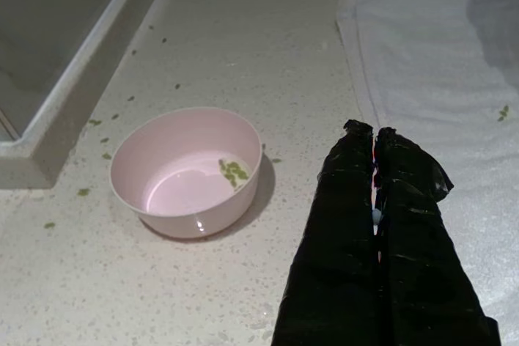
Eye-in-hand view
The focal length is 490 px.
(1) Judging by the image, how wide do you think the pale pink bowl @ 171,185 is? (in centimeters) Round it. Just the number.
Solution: 12
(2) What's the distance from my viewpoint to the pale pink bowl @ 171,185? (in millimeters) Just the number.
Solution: 409
